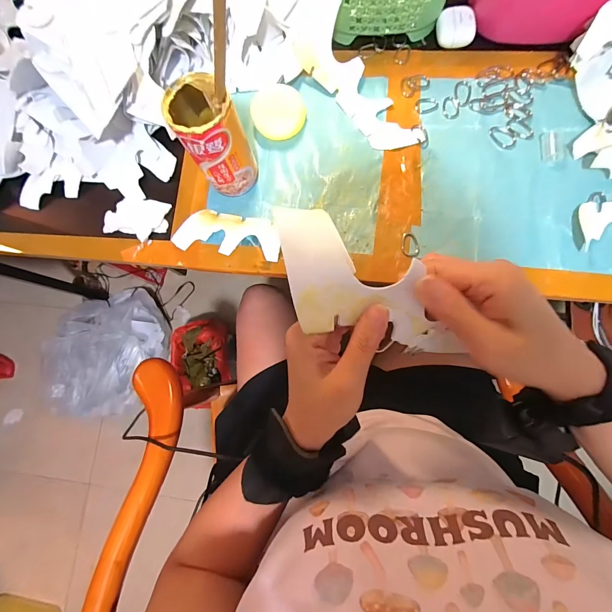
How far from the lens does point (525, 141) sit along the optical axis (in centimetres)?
38.8

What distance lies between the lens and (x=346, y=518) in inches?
8.73

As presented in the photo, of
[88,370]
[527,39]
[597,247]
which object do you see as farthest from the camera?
[88,370]

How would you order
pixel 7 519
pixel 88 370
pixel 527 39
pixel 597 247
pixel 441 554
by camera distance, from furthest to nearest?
pixel 7 519 → pixel 88 370 → pixel 527 39 → pixel 597 247 → pixel 441 554

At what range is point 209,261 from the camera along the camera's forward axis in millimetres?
397

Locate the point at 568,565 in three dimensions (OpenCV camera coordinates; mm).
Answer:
(154, 152, 185)

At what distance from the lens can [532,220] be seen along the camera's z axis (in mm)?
372

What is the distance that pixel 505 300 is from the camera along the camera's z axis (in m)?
0.18

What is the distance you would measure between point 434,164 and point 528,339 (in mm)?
285

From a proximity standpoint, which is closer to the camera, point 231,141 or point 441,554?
point 441,554

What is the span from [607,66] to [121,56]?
0.56 m

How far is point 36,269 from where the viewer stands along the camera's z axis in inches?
40.09

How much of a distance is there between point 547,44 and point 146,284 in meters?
1.29

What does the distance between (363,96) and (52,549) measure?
5.550ft

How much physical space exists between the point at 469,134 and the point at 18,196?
0.59 m

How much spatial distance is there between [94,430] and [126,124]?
45.18 inches

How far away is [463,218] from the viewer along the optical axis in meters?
0.38

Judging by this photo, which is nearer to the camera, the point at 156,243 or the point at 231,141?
the point at 231,141

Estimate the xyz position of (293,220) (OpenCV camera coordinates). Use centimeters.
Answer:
(-0.8, -5.5, 20.3)

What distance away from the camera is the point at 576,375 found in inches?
7.66

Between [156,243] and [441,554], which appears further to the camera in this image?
[156,243]

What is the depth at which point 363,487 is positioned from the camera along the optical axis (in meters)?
0.25

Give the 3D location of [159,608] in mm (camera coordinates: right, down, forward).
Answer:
(-116, 241, 251)
